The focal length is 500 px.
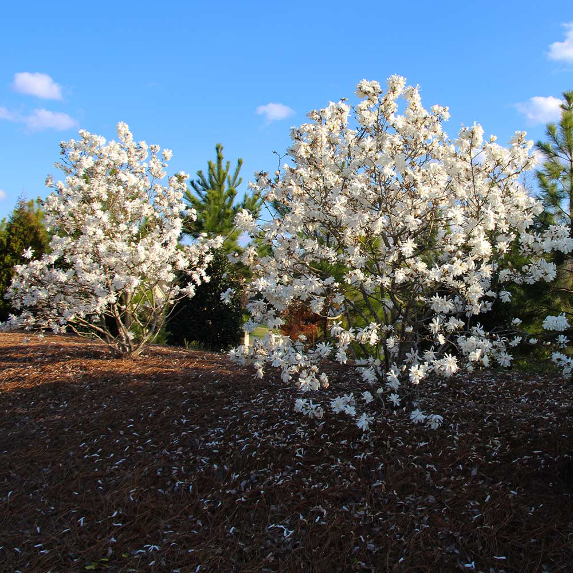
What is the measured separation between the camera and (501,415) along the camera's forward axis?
4730 millimetres

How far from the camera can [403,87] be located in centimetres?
443

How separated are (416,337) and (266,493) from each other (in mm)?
1941

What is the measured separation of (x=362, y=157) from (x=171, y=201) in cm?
494

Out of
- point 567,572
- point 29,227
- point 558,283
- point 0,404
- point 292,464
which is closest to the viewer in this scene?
point 567,572

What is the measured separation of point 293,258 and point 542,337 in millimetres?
3248

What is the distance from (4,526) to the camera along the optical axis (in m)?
3.62

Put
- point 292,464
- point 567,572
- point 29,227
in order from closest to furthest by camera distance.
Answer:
point 567,572 < point 292,464 < point 29,227

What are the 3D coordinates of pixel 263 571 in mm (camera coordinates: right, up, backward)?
(-133, -1669, -2928)

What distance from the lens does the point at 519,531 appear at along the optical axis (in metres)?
3.13

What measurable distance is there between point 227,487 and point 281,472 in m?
0.42

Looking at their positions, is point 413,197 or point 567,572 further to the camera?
point 413,197

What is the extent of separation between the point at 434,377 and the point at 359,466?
157 cm

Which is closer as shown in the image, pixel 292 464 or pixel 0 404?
pixel 292 464

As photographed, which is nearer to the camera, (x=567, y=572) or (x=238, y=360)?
(x=567, y=572)

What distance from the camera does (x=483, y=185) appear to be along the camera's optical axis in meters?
4.44

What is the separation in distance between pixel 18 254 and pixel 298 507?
12.8 metres

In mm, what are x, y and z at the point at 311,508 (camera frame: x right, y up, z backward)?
(169, -1509, -3398)

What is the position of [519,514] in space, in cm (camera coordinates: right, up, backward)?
(152, -149, -327)

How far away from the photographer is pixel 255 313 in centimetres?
455

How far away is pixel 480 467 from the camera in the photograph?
3789mm

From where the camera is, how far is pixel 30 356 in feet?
26.8

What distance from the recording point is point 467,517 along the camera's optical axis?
3236 millimetres
